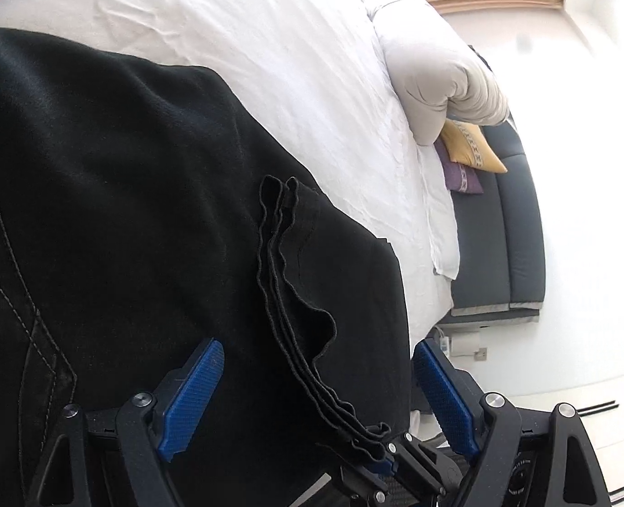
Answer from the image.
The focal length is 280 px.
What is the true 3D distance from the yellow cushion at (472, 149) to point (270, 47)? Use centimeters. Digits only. 141.3
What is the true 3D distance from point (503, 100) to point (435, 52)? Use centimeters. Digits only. 45.5
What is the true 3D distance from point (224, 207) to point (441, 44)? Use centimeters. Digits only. 103.8
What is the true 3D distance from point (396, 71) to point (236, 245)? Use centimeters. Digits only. 99.8
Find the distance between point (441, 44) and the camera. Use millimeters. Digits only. 698
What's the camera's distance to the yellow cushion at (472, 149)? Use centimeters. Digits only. 122.7
